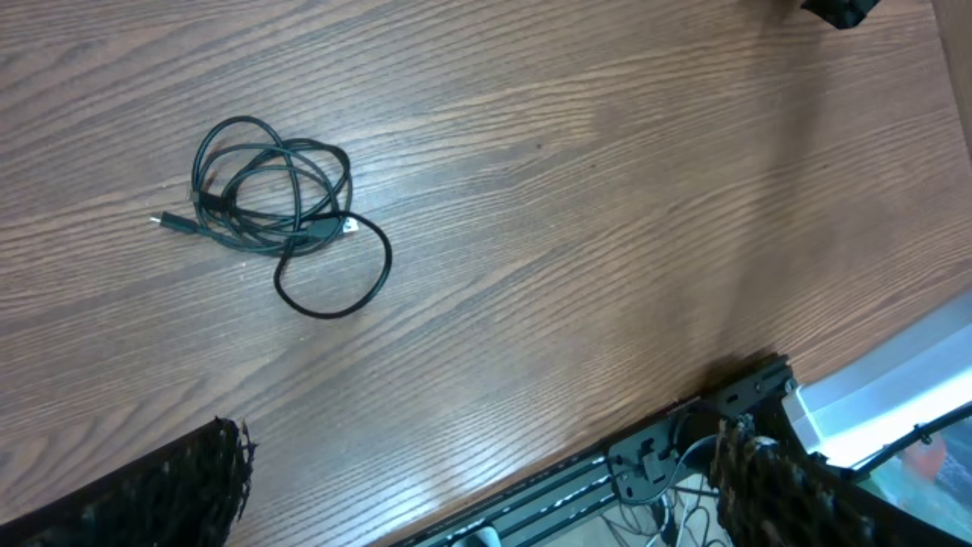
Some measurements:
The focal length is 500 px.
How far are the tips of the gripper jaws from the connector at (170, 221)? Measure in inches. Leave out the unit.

15.9

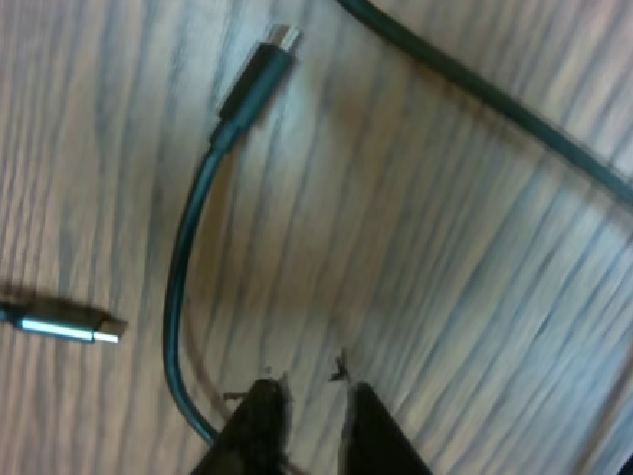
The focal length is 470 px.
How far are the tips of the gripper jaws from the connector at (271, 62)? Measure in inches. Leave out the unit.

3.4

